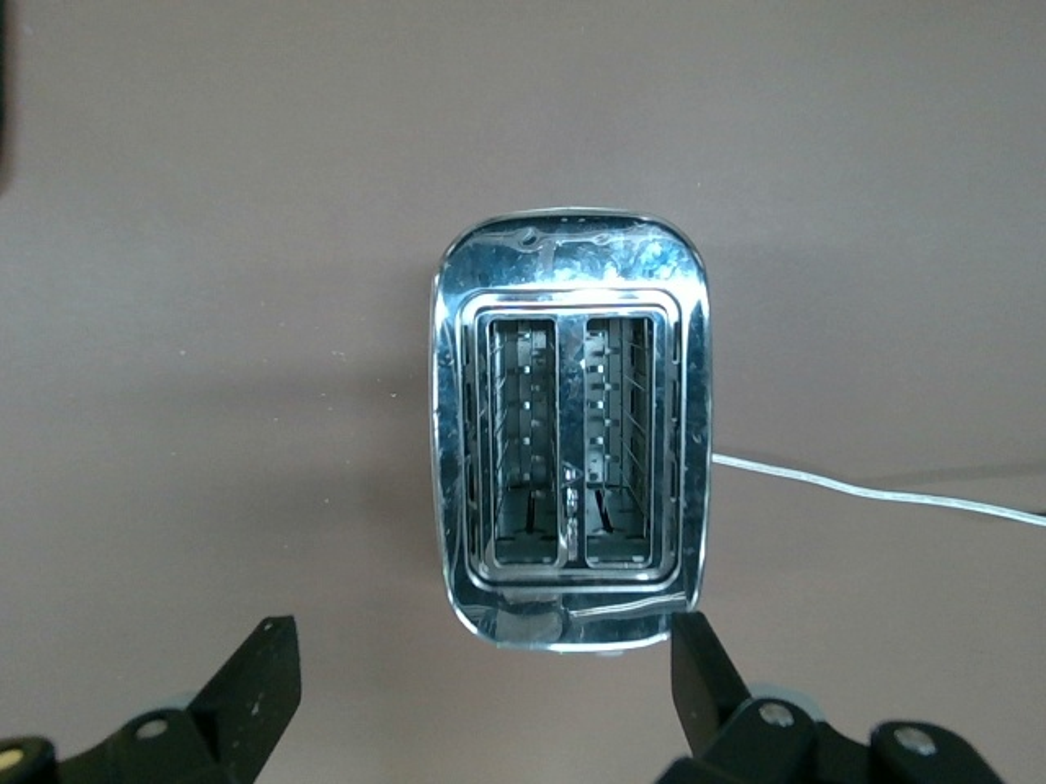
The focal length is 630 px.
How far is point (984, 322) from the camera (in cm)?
50.6
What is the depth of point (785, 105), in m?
0.488
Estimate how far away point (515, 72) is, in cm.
49.0
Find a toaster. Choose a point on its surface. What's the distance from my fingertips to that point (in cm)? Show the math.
Where the fingertips would meet: at (485, 624), depth ≈ 16.4 cm
Toaster: at (574, 441), depth ≈ 34.2 cm
Forward = object depth - fingertip depth = 34.2 - 16.4 = 17.8 cm
Right of the fingertips ≈ 3.6 cm
Down from the fingertips ≈ -3.4 cm
Distance = √(forward² + right² + down²) = √(17.8² + 3.6² + (-3.4)²) = 18.5 cm
